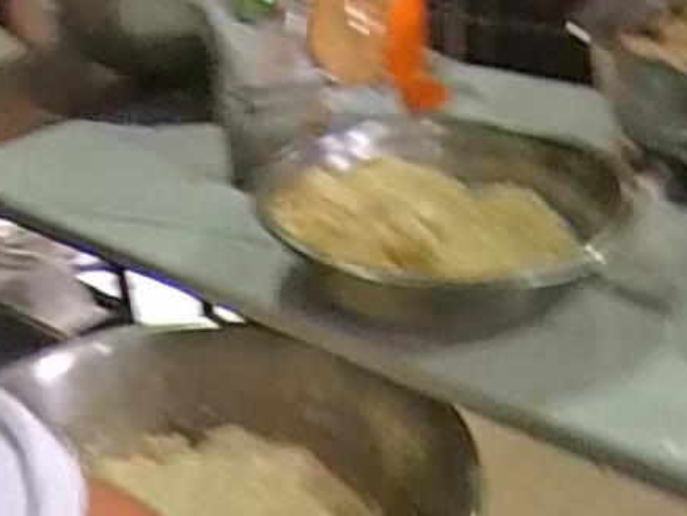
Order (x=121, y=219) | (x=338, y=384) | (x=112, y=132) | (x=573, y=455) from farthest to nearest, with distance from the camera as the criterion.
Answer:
1. (x=112, y=132)
2. (x=121, y=219)
3. (x=338, y=384)
4. (x=573, y=455)

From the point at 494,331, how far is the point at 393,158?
19.4 cm

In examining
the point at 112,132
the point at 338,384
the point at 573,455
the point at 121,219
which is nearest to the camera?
the point at 573,455

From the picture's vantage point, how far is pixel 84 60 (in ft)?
3.562

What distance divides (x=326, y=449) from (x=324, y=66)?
0.321 m

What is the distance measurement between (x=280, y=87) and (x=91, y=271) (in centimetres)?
84.9

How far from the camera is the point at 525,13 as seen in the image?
225.5cm

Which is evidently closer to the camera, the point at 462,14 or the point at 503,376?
the point at 503,376

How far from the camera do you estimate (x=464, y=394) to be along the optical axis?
0.543 metres

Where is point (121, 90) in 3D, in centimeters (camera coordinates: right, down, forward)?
(-25.2, -19.1, 109.4)

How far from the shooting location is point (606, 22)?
91.3 centimetres

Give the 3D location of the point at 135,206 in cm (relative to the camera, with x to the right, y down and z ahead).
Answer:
(-16.2, -4.0, 75.2)

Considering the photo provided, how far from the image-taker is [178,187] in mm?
764

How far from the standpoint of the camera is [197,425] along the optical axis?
65.6 cm

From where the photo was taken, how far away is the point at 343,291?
573mm

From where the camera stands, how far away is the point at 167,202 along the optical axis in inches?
29.95

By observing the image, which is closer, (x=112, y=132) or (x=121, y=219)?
(x=121, y=219)

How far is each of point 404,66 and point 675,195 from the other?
0.319 m

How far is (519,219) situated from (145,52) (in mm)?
516

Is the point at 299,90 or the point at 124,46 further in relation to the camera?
the point at 124,46

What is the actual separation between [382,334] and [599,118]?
0.463m

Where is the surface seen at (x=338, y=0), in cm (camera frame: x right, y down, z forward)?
(-0.4, -21.5, 79.6)

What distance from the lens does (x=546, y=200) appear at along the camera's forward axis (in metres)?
0.683
